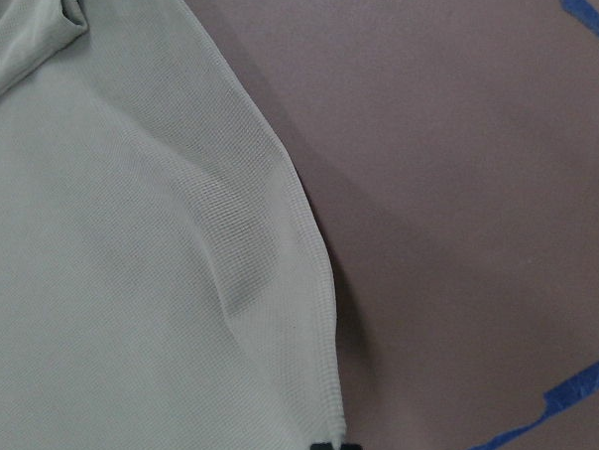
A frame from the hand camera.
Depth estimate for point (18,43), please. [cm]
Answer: 31.0 centimetres.
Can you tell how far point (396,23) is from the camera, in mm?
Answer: 240 millimetres.
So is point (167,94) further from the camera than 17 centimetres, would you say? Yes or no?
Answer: Yes.
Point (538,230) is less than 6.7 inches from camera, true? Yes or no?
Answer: No.
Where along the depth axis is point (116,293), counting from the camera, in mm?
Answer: 281 millimetres.
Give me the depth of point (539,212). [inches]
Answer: 8.4 inches.
